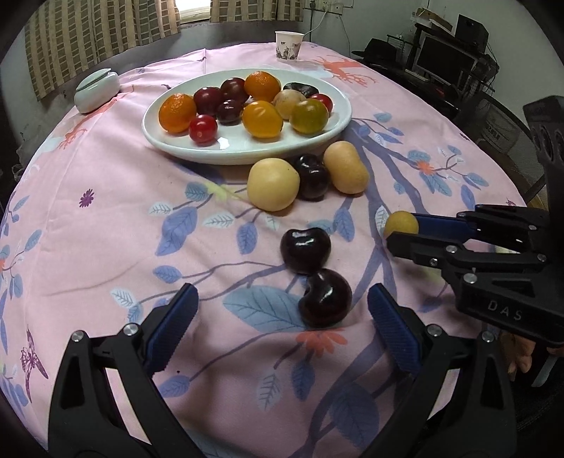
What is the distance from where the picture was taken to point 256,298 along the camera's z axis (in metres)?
0.126

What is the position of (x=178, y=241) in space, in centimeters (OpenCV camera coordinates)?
(-7.6, 1.3, 14.6)

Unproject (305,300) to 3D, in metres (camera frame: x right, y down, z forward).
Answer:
(0.013, 0.041, 0.112)

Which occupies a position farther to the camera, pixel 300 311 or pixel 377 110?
pixel 377 110

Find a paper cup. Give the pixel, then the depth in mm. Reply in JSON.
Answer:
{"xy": [288, 45], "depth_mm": 388}

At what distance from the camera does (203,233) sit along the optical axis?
152mm

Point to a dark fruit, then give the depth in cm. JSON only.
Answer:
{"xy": [312, 178], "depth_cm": 15.9}

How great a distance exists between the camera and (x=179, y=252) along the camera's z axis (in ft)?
0.463

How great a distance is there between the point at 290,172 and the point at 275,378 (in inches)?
5.10

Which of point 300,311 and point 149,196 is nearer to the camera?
point 300,311

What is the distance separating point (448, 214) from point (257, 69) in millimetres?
352

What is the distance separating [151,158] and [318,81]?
0.256m

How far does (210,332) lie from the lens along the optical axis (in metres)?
0.112

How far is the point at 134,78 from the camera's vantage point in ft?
1.351

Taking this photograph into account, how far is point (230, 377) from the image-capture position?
9.5cm

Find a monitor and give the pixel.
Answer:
[444,60]

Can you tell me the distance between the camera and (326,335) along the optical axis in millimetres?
108

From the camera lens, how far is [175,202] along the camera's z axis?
16.8 cm

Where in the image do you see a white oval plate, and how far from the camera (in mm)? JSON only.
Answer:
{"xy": [338, 130], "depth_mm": 185}

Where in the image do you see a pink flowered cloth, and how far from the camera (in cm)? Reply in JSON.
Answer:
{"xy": [106, 229], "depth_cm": 14.8}

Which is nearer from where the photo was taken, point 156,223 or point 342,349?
point 342,349

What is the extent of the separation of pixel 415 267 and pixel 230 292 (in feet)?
0.443

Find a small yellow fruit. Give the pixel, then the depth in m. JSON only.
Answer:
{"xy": [400, 224], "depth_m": 0.135}
